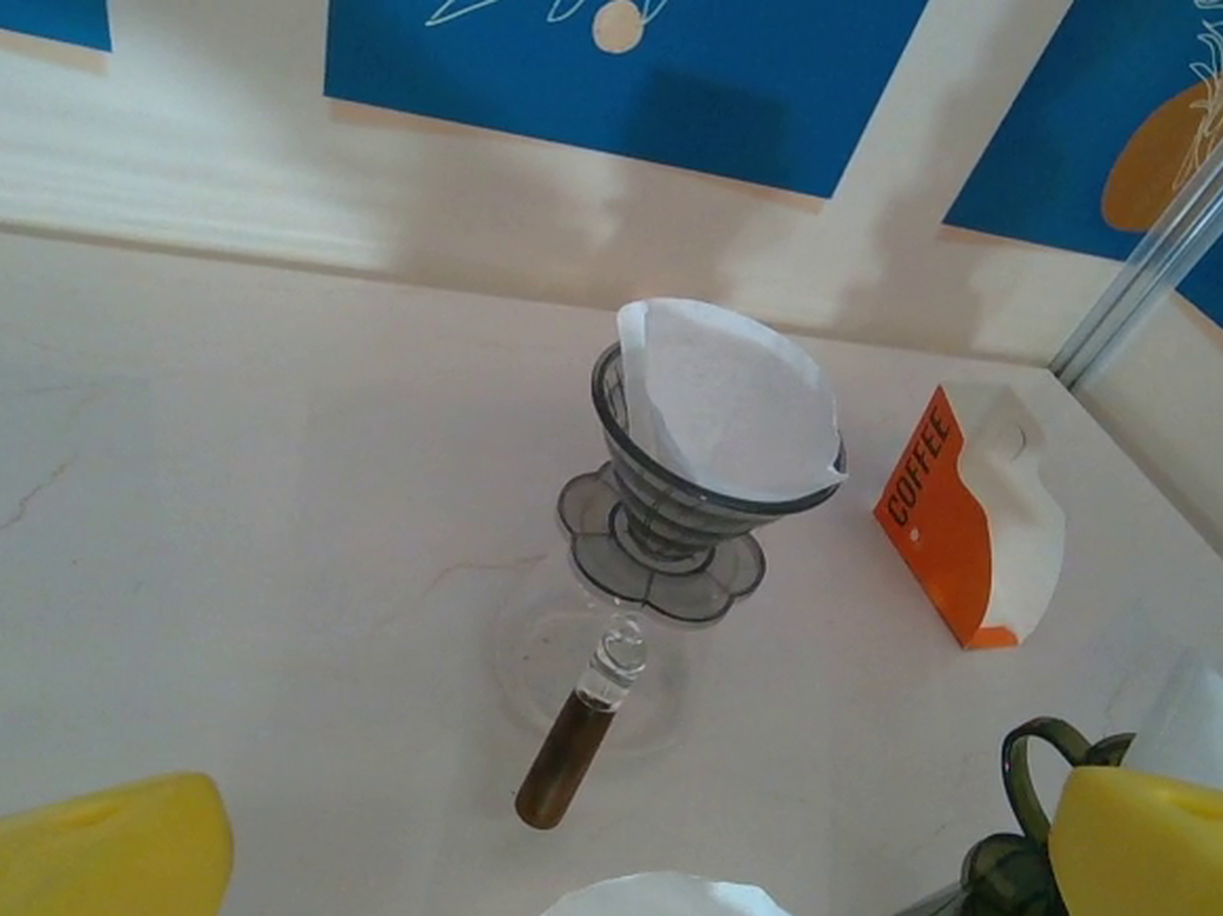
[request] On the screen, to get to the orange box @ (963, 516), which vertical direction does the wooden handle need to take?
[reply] Up.
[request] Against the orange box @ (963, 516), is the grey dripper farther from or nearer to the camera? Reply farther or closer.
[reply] Closer.
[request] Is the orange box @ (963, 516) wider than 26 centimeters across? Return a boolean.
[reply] False
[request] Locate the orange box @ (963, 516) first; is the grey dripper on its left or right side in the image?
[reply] Left.
